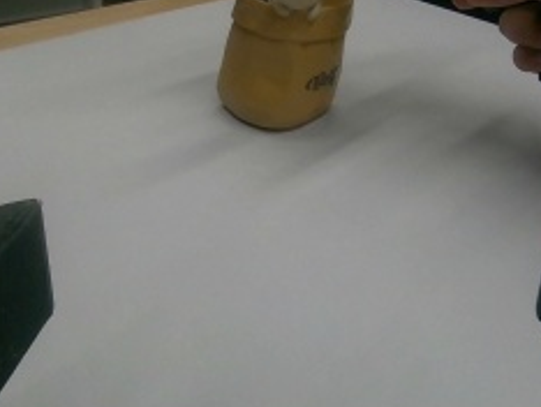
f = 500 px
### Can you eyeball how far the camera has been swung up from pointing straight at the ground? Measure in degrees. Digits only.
52

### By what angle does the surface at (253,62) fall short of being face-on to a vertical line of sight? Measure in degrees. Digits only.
83

